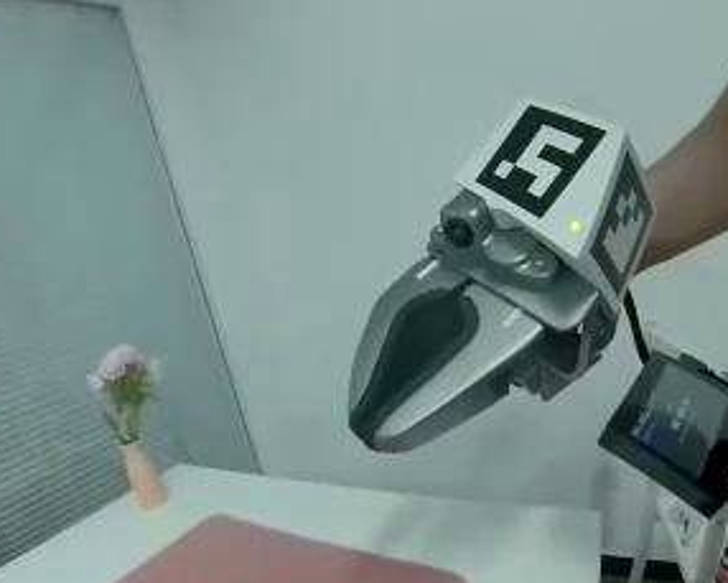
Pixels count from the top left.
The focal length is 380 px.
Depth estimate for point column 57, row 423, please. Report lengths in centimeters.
71 cm
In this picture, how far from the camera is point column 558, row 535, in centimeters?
34 cm
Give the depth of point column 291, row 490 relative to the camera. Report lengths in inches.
21 in
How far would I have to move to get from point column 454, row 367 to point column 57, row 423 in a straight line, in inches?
39 in
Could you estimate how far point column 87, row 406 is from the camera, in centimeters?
79 cm
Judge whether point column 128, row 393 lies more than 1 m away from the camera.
No
